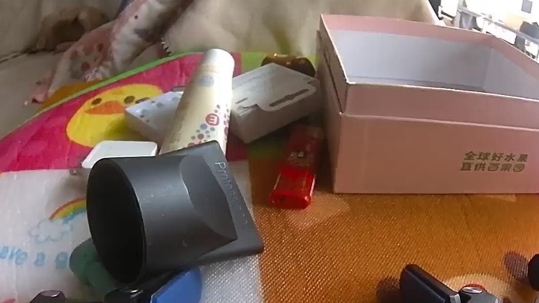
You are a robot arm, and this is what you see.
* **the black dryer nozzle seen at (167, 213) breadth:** 42 millimetres
